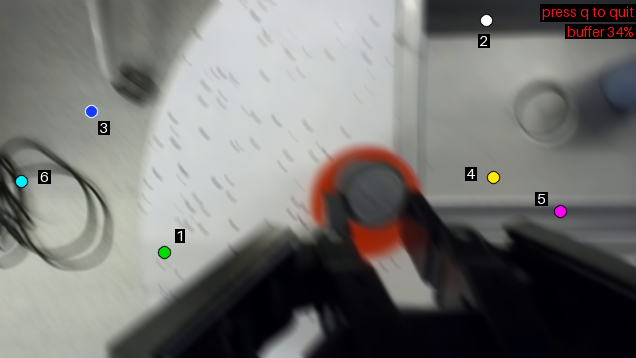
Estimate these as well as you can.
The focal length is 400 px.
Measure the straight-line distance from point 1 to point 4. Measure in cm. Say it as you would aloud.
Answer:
twenty-five centimetres
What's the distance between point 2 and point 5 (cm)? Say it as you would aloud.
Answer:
sixteen centimetres
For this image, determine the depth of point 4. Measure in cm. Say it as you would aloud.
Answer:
thirty-two centimetres
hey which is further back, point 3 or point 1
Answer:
point 3
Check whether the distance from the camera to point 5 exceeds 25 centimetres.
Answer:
yes
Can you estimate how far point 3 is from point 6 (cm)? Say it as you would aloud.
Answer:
twenty-two centimetres
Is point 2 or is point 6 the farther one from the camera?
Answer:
point 6
